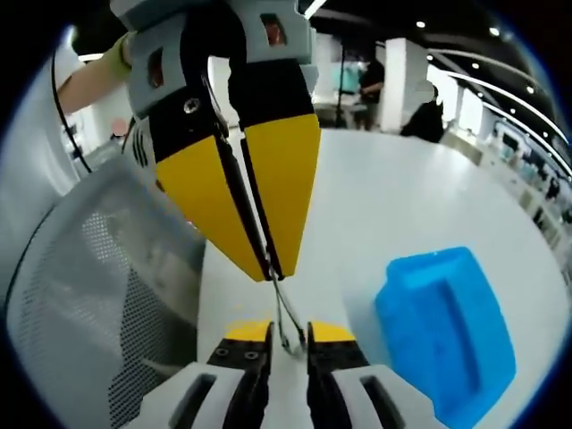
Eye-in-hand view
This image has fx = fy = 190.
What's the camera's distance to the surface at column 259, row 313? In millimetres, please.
164 millimetres
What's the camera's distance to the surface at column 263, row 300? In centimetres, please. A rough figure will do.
17 centimetres
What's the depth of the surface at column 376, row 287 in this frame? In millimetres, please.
179 millimetres
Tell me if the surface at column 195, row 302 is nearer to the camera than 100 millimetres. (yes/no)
no
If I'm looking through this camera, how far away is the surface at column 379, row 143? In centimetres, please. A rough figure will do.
55 centimetres
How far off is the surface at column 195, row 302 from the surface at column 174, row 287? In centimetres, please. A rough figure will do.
3 centimetres
